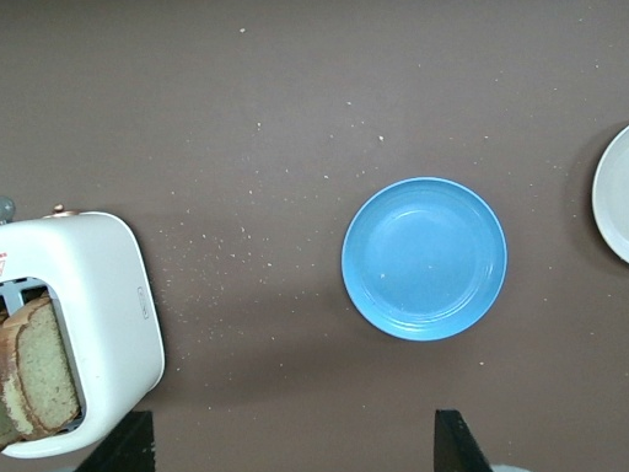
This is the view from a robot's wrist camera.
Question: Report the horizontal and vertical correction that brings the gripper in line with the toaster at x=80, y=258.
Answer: Shift it 8.6 in left and 0.8 in up.

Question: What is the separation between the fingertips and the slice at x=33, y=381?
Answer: My estimate: 12.5 in.

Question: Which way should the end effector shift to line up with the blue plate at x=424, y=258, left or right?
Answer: right

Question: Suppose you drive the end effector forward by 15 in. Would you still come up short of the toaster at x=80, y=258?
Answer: No

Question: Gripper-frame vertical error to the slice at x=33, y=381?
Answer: It's 2.8 in down in the gripper's frame.

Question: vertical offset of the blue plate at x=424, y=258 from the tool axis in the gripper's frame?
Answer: Roughly 0.1 in up.

